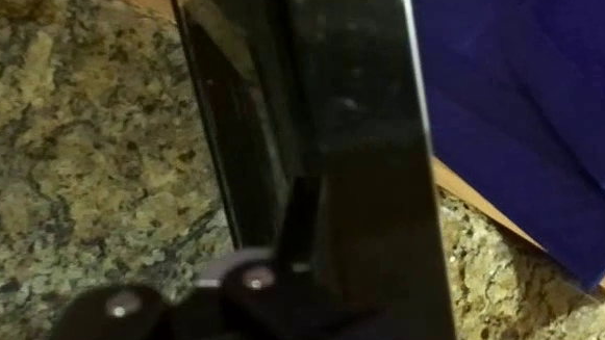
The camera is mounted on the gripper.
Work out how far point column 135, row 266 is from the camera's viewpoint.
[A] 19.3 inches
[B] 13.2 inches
[A] 19.3 inches
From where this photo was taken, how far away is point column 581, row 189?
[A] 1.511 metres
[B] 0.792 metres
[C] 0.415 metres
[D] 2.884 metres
[C] 0.415 metres
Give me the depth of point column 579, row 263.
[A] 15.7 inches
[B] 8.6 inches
[A] 15.7 inches
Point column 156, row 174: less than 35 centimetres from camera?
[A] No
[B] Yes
[A] No
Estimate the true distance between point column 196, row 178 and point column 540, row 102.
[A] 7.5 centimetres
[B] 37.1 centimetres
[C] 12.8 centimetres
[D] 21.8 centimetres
[D] 21.8 centimetres
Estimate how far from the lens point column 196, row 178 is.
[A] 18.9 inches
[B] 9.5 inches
[A] 18.9 inches
